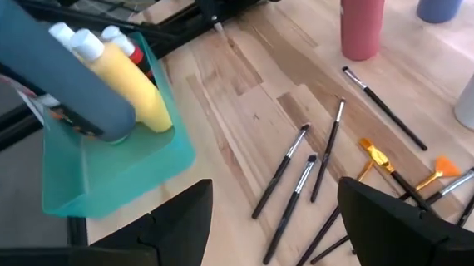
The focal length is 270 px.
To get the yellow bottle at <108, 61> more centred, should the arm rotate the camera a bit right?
no
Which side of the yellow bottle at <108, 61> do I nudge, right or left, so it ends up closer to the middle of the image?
left
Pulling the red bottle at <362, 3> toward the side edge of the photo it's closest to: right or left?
right
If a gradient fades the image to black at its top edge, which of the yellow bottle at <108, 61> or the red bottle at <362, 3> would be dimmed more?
the red bottle
